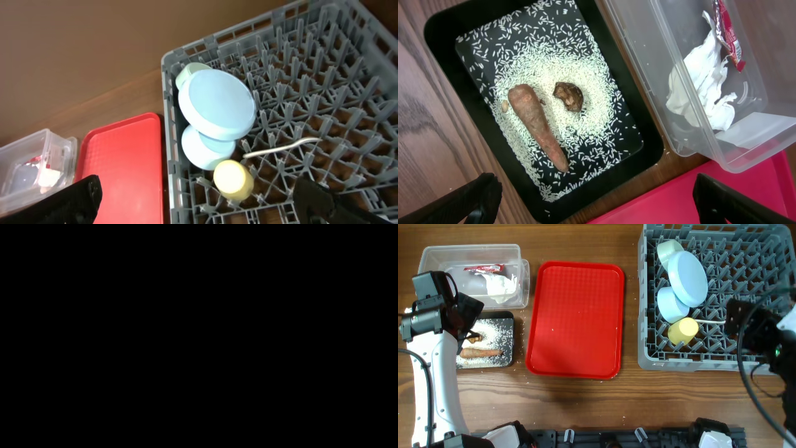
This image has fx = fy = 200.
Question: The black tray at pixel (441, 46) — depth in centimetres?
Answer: Approx. 22.5 centimetres

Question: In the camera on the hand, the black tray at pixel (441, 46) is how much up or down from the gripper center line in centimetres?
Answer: Up 4.0 centimetres

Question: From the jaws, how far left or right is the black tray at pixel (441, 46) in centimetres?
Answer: Left 17.6 centimetres

